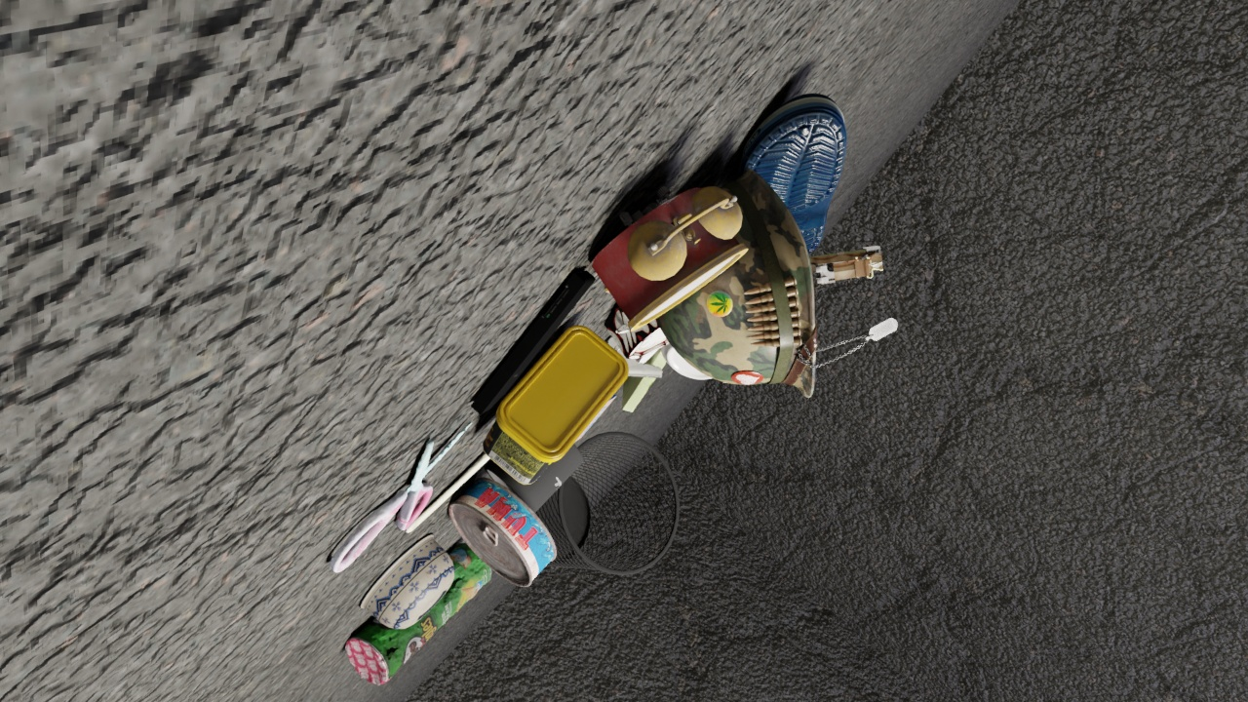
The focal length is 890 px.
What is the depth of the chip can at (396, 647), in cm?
121.5
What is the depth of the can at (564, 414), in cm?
85.2
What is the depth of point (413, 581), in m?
1.02
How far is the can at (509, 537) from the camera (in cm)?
103.0
